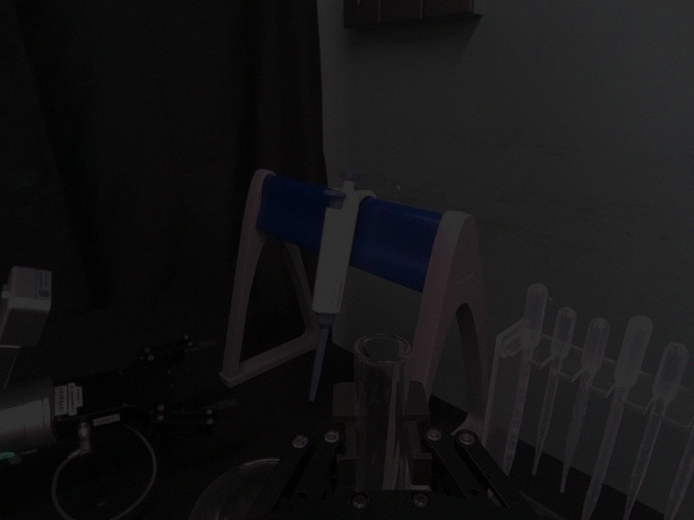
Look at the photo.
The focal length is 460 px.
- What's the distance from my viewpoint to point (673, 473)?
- 0.688 metres.
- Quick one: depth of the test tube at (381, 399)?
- 0.142 metres.
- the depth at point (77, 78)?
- 0.688 metres.
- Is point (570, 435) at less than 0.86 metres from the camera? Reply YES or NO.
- YES.
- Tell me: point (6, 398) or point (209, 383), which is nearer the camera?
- Point (6, 398).
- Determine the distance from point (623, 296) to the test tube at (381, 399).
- 0.667 metres.
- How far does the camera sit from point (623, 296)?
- 0.678 metres.
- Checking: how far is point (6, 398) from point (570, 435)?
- 0.448 metres.
